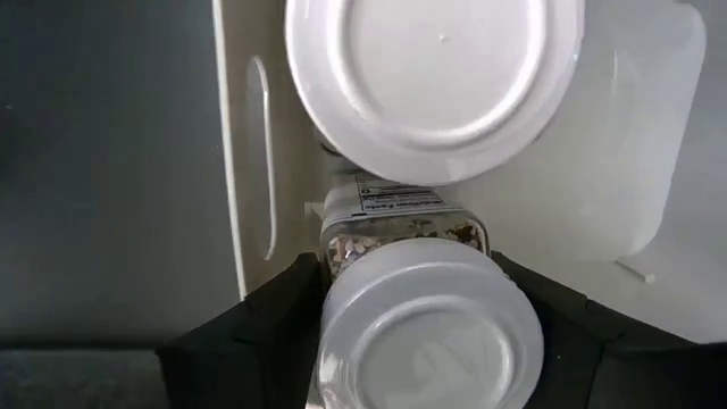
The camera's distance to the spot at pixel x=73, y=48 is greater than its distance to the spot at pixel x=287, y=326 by 76 mm.
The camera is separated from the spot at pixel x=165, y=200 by 168 mm.
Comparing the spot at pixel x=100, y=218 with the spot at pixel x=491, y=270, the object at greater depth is the spot at pixel x=100, y=218.
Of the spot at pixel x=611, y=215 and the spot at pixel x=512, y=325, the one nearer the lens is the spot at pixel x=512, y=325.
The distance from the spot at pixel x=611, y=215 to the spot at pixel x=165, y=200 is 210 mm.
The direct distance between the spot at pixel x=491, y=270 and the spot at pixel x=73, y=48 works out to 180 mm.
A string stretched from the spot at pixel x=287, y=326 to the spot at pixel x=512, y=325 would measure 43 mm.
